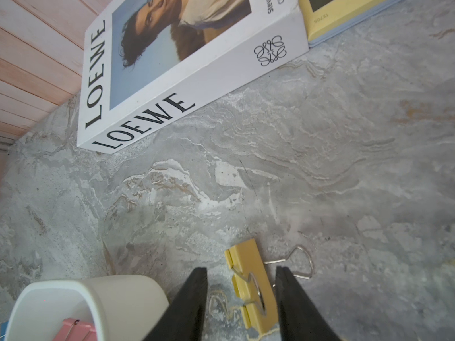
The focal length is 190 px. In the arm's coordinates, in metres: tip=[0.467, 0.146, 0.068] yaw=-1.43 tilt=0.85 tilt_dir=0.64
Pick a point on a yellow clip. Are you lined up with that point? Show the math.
Yellow clip: pixel (257, 295)
Spot straight below the gripper: (277, 259)
Error right in the image: about -0.009 m
Error up in the image: about -0.019 m
Image right, in the arm's axes = (cos(yaw), sin(yaw)) = (cos(-1.43), sin(-1.43)) = (0.140, -0.990)
Image up, in the arm's axes = (-sin(yaw), cos(yaw)) = (0.990, 0.140)
Move = error right * image right + error up * image up = -0.009 * (0.140, -0.990) + (-0.019) * (0.990, 0.140) = (-0.020, 0.006) m
Goal = tip + move = (0.467, 0.146) + (-0.020, 0.006) = (0.447, 0.152) m
Length of the move = sqrt((-0.020)^2 + 0.006^2) = 0.021 m
Lined up (within 0.02 m)? 0.021 >= 0.02, so no
